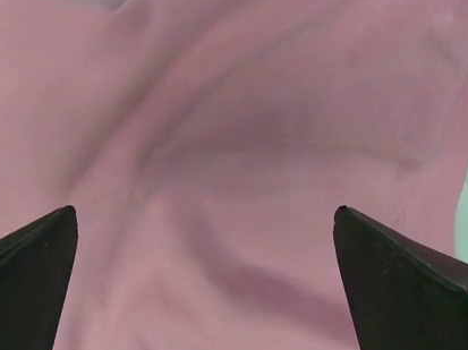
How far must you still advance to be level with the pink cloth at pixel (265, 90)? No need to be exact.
6 centimetres
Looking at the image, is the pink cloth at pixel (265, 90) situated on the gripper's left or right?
right
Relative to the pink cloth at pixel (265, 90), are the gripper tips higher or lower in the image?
lower
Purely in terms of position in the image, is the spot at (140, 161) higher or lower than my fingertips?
higher
